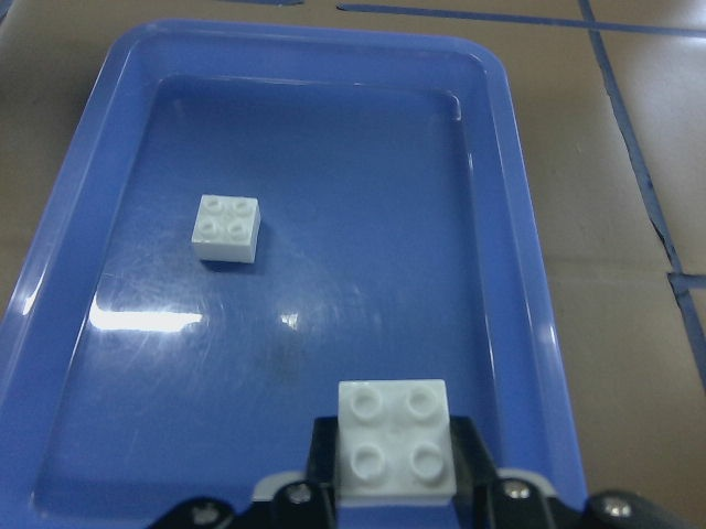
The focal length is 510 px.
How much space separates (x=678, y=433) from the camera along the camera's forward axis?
0.853ft

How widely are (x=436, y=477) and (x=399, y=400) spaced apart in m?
0.02

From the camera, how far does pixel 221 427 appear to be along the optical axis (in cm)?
24.6

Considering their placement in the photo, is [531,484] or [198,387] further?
[198,387]

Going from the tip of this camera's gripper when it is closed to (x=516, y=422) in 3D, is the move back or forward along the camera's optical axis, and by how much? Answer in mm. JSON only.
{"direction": "forward", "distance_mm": 86}

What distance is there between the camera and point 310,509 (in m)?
0.11

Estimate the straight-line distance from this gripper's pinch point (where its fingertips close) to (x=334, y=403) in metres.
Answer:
0.10

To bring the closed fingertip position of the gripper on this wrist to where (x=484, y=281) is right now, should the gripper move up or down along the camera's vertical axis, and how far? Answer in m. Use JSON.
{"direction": "up", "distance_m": 0.049}

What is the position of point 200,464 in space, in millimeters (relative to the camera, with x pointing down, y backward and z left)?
(92, -237, 71)

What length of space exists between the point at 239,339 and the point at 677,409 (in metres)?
0.23

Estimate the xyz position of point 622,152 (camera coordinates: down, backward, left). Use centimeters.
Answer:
(-8.0, -35.8, -18.8)

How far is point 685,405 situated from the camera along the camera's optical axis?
26.8 centimetres

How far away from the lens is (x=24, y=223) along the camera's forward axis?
29.8 centimetres

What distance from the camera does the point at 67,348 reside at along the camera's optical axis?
256 mm

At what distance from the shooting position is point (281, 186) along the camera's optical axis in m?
0.32

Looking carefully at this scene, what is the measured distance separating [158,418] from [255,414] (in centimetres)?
4.6

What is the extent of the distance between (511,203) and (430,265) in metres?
0.06

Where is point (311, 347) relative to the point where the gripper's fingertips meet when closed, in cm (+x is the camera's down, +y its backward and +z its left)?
(-1.5, -10.8, 3.5)

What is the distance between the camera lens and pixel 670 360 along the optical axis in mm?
280

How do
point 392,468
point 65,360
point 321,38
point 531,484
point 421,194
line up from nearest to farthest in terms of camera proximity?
point 531,484, point 392,468, point 65,360, point 421,194, point 321,38

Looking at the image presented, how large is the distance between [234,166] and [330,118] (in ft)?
0.25

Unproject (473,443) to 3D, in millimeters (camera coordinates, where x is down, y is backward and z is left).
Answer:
(48, -139, -32)

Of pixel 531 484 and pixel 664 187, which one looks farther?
pixel 664 187

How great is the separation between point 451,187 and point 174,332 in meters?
0.19

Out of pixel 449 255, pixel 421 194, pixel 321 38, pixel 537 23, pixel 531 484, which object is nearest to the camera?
pixel 531 484

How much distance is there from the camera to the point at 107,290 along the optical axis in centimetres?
27.8

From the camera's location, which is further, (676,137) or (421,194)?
(676,137)
